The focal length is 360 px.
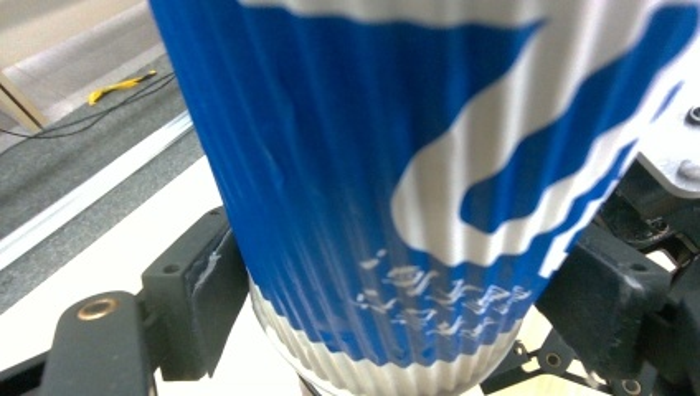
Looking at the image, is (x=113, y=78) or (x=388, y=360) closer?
(x=388, y=360)

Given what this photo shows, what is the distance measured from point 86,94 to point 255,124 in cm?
183.5

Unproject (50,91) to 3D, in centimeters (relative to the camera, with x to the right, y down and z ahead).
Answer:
(-122.7, -43.6, 145.0)

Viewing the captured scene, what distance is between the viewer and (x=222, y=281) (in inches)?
2.97

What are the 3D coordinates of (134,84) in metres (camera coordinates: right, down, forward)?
(-0.925, -0.485, 1.521)

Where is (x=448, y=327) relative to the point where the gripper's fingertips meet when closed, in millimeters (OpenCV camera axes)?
(7, 15, -52)

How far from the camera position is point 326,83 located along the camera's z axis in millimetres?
36

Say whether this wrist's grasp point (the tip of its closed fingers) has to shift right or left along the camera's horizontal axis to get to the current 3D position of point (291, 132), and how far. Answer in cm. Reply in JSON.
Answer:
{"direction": "left", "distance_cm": 1.6}

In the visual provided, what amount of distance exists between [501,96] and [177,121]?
1.56 m

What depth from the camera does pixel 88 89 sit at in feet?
4.86

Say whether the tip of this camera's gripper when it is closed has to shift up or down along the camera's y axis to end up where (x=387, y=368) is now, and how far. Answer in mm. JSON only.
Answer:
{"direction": "down", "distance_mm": 26}

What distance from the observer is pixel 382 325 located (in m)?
0.06

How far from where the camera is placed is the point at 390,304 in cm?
5.7

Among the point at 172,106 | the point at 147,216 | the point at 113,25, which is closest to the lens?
the point at 147,216

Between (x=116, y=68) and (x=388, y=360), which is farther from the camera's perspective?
(x=116, y=68)

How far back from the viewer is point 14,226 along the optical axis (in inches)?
44.38

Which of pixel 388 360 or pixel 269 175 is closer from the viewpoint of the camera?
pixel 269 175

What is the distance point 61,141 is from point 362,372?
1669 millimetres

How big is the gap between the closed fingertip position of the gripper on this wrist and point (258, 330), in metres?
0.32

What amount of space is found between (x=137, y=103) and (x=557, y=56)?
5.659 feet

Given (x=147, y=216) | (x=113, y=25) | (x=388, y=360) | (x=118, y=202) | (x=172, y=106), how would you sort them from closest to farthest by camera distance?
(x=388, y=360) → (x=147, y=216) → (x=118, y=202) → (x=172, y=106) → (x=113, y=25)

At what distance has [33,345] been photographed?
1.194ft

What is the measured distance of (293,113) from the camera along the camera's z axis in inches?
1.52

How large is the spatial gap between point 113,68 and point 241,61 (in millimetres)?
1927

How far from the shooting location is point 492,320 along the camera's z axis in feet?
0.21

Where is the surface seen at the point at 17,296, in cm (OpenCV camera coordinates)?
(-94.3, 27.7, 100.6)

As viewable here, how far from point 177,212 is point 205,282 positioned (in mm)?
433
